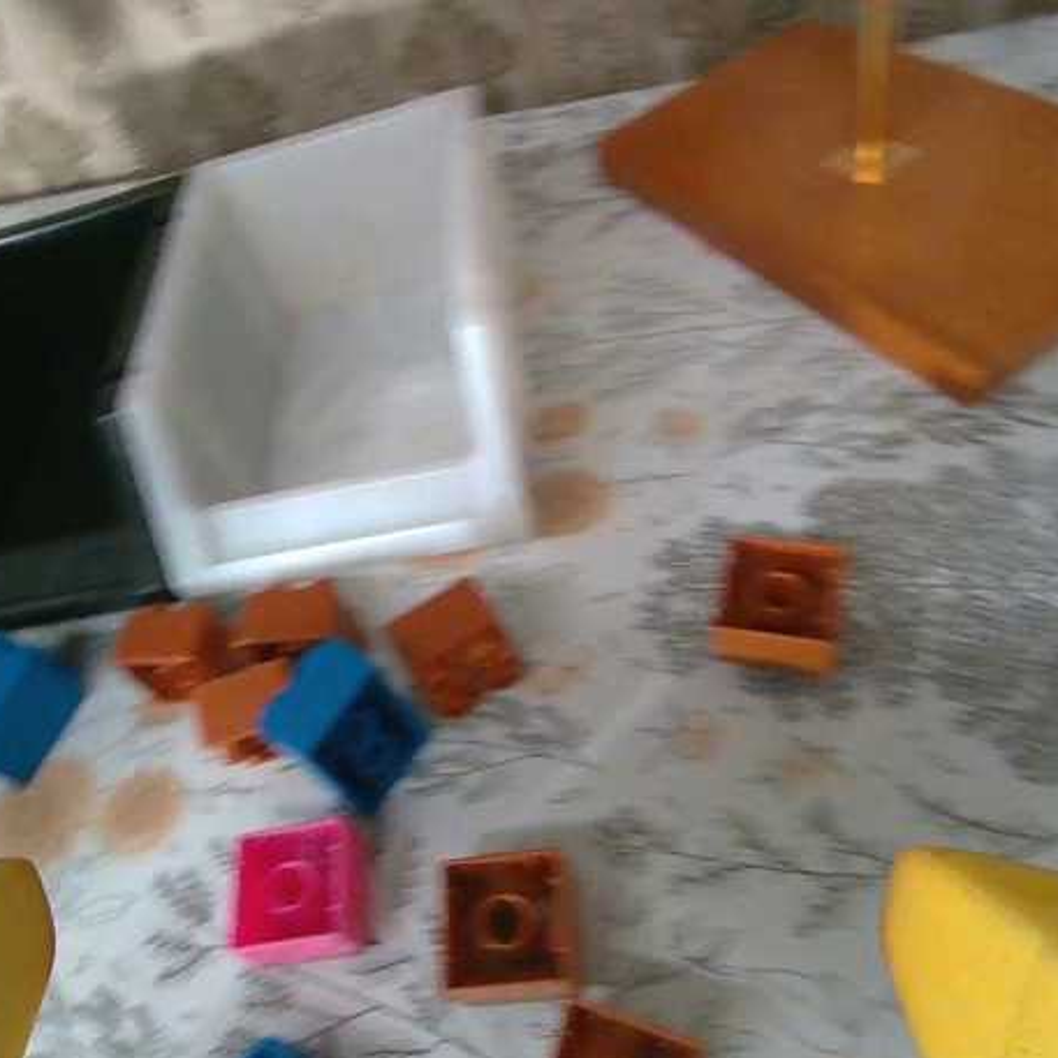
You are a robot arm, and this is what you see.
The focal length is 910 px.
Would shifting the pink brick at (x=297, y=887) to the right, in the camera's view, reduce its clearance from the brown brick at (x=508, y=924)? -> yes
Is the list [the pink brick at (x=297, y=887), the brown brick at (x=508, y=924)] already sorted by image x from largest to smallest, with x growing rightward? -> no
